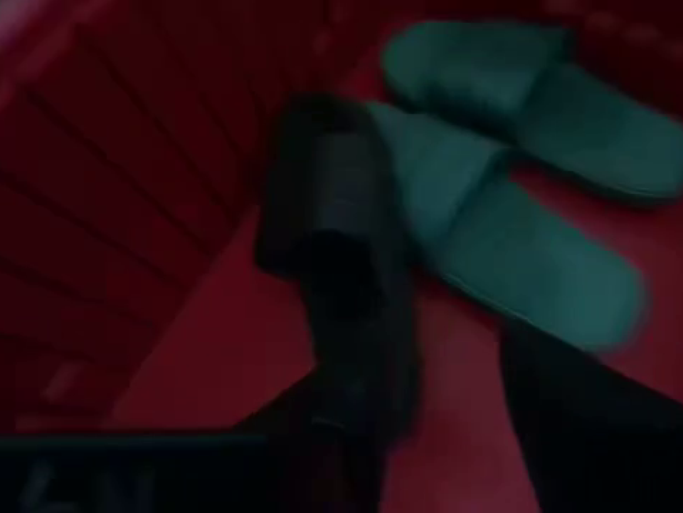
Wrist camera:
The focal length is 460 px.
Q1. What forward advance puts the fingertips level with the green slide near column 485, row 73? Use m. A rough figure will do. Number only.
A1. 0.27

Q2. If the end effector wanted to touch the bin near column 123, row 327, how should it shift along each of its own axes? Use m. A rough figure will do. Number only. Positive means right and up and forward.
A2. [-0.20, -0.09, +0.17]

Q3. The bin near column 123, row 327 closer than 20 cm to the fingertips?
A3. No

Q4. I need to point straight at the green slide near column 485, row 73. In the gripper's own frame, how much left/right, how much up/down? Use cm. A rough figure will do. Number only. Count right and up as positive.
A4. [+5, +7]

